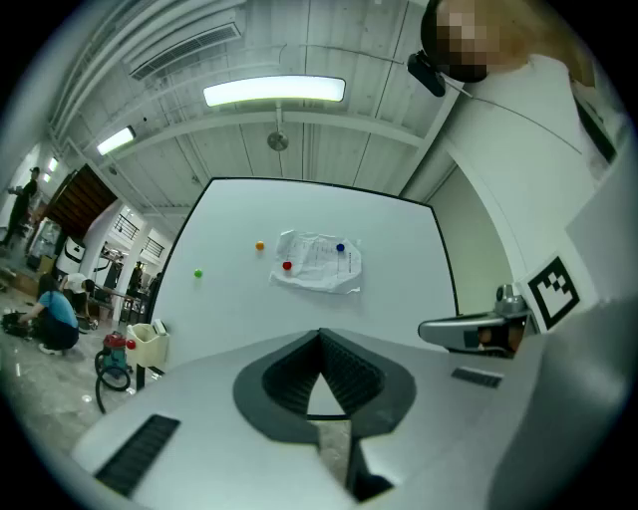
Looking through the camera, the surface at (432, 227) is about 66 cm away.
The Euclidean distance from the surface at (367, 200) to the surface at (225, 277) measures 68 cm.
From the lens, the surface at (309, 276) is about 50 cm away.
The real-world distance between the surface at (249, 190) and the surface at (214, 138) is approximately 161 cm.
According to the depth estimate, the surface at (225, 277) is 47 cm from the camera.
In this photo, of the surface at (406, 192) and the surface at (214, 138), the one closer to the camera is the surface at (214, 138).
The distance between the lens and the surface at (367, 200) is 68 cm.
